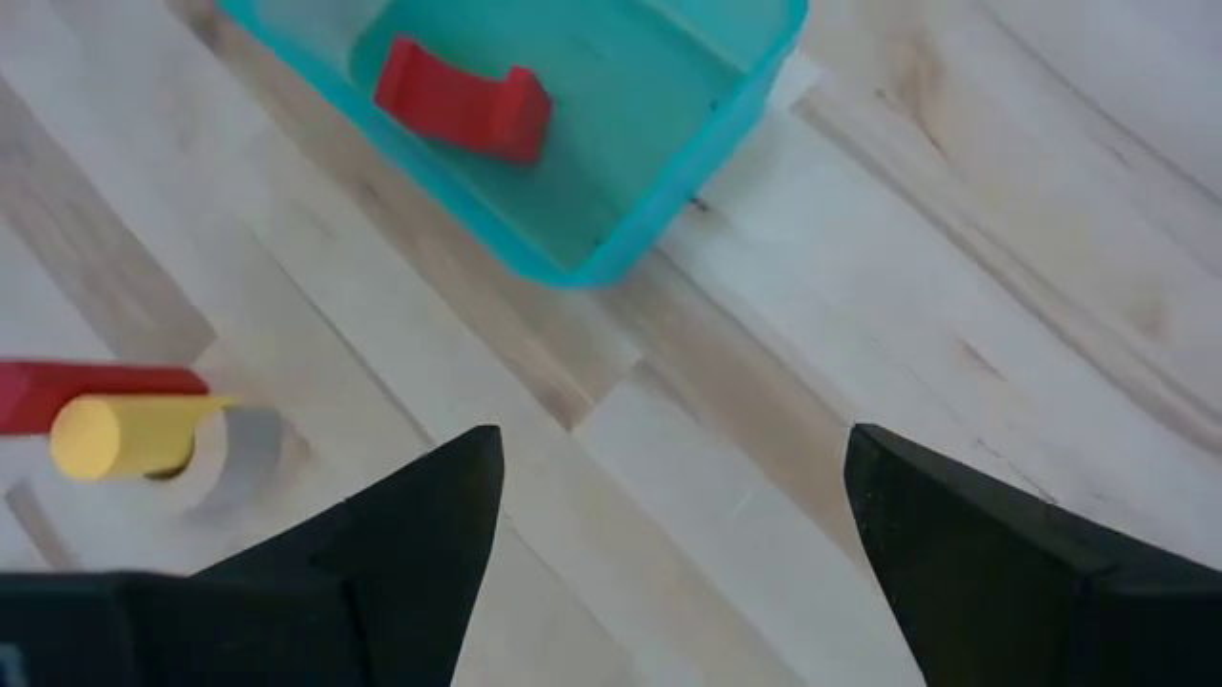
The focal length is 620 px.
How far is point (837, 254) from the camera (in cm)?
23.7
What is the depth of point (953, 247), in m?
0.23
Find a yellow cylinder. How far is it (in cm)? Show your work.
Position in the image: (121, 436)
Edge pixels: (142, 395), (142, 474)
Span in the image = 474 - 395 = 79 px
Actual span ≈ 2.9 cm
Depth = focal length × actual span / span in the image = 620 × 2.9 / 79 = 22.8 cm
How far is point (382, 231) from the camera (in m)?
0.27
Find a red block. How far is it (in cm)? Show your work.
Position in the image: (468, 111)
Edge pixels: (380, 76), (547, 122)
Span in the image = √((547 - 380)² + (122 - 76)²) = 173 px
Actual span ≈ 6.9 cm
Depth = focal length × actual span / span in the image = 620 × 6.9 / 173 = 24.7 cm
